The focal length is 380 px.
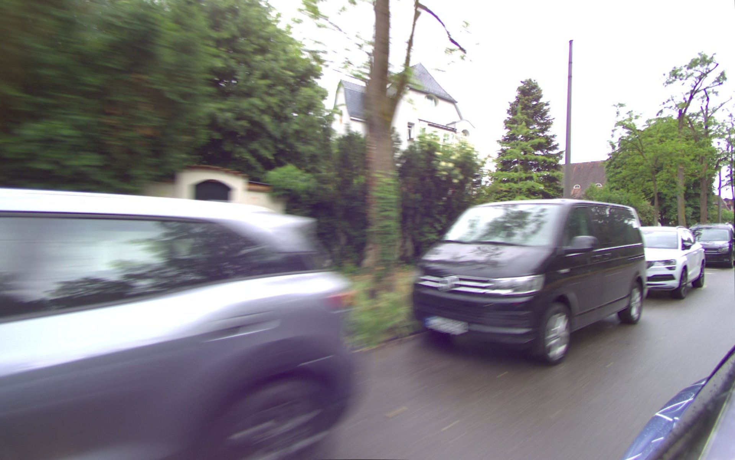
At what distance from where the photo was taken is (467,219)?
5947mm

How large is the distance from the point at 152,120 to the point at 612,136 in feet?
69.9

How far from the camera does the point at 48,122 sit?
5.59 meters

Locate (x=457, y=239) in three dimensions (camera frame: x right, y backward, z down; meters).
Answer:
(1.36, -5.49, 0.18)

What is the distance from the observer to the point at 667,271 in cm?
827

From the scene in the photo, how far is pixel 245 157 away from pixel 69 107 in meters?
8.42

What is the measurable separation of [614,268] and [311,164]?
502 inches

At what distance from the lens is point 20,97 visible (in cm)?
532

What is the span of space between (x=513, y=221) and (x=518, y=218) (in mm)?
95

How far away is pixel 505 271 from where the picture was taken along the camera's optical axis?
4.16 meters

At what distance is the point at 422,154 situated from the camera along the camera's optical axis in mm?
11949

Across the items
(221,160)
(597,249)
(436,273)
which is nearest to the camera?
(436,273)

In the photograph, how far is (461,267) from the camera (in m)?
4.48

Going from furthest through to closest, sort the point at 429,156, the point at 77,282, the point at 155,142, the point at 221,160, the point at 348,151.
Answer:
the point at 221,160
the point at 429,156
the point at 348,151
the point at 155,142
the point at 77,282

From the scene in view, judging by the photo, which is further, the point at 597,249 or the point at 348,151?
the point at 348,151

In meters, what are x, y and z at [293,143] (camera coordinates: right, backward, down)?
(-2.77, -15.10, -3.11)

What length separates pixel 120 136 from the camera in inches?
245

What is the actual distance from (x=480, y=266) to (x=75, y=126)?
6.67 m

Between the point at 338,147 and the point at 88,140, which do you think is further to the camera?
the point at 338,147

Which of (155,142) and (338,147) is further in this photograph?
(338,147)

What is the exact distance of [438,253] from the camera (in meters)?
4.94

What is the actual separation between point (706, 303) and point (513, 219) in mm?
4948

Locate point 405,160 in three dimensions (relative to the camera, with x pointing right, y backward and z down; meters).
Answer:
(1.24, -10.96, -1.79)
